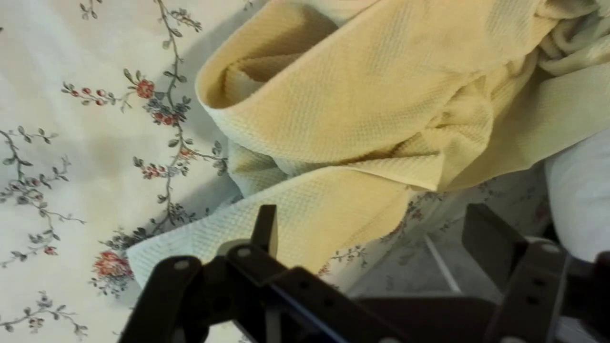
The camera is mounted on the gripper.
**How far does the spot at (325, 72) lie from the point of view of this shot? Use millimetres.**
approximately 271 mm

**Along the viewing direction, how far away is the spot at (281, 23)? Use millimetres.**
approximately 288 mm

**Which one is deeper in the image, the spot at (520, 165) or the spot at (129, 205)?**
the spot at (520, 165)

